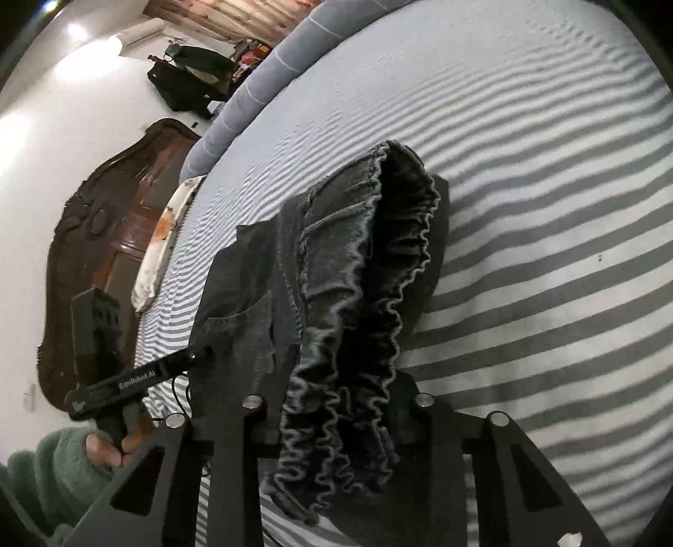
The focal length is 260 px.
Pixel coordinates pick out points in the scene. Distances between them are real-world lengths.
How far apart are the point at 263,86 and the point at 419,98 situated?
33.96 inches

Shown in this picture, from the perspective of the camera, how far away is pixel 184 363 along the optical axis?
20.6 centimetres

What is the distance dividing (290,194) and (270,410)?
24.2 cm

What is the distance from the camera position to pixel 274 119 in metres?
0.523

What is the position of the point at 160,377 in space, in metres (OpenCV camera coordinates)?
(-0.167, 0.089, 0.196)

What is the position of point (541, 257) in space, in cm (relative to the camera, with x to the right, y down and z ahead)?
(9.0, -1.2, 8.6)

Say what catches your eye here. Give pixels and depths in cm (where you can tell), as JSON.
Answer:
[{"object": "green fleece sleeve", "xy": [42, 483]}, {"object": "gathered elastic waistband", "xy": [378, 294], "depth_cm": 9.4}, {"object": "carved wooden door", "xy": [117, 235], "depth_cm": 109.6}]

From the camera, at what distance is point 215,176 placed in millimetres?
781

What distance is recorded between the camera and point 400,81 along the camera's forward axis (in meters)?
0.214

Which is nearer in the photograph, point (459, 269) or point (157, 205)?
point (459, 269)

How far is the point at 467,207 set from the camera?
121mm

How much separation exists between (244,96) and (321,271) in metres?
1.069

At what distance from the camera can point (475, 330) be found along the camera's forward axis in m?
0.100

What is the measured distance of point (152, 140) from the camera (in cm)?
135.3

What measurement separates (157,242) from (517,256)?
111.6cm

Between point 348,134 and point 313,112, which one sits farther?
point 313,112

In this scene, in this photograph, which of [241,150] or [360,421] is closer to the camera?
[360,421]

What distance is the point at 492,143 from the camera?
0.119 meters
